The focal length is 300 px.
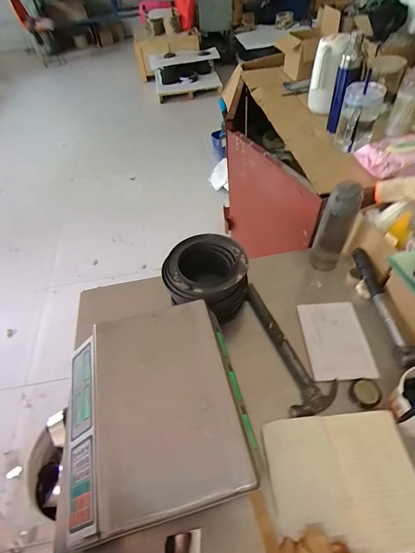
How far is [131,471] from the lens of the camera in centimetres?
43.8

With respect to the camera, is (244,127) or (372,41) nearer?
(372,41)

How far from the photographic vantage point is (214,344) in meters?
0.559

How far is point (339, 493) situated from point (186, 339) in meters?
0.364

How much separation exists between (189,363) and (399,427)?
0.405 meters

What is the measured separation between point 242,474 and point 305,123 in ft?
3.459

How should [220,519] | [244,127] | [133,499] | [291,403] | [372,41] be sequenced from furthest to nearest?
[244,127]
[372,41]
[291,403]
[220,519]
[133,499]

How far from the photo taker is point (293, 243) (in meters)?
1.199

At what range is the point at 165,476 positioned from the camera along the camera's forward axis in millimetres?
436

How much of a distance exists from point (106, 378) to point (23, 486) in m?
1.047

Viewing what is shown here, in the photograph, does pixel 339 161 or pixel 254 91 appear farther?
pixel 254 91

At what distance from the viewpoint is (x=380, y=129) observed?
37.39 inches

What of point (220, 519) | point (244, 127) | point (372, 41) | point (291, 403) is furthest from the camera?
point (244, 127)

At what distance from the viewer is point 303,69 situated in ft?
4.012

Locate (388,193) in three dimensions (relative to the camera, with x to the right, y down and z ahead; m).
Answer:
(0.435, -0.198, 0.709)

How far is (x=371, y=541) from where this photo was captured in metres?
0.451

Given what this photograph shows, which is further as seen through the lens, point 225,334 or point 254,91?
point 254,91

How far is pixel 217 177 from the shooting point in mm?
2360

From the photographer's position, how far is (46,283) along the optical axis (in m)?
1.890

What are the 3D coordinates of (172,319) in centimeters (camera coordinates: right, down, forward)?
(-7.0, 8.7, 59.8)

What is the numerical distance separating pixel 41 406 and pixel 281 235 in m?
1.332

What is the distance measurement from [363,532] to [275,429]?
0.610 feet

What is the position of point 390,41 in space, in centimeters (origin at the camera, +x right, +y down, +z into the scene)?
(65.1, -83.8, 105.5)
